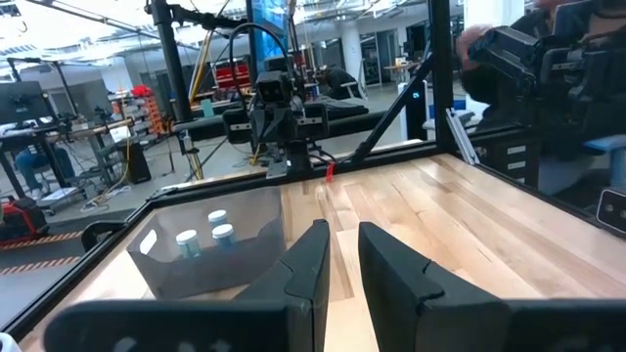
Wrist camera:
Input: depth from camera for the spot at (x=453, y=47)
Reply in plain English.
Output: The distance from the camera to the spot at (x=453, y=47) is 677 millimetres.
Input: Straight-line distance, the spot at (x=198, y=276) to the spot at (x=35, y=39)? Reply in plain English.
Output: A straight line from the spot at (x=198, y=276) to the spot at (x=35, y=39) would be 4333 millimetres long.
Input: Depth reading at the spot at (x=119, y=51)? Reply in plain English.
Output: Along the camera's viewing axis, the spot at (x=119, y=51) is 3561 millimetres out.
